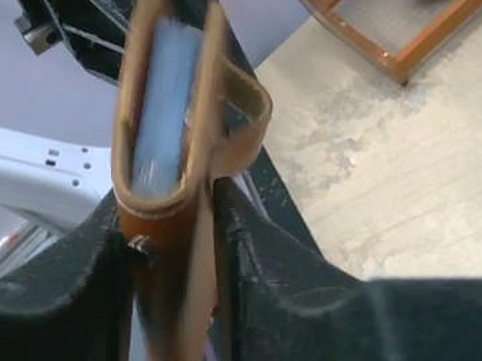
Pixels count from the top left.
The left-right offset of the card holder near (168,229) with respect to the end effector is 1 mm to the left.
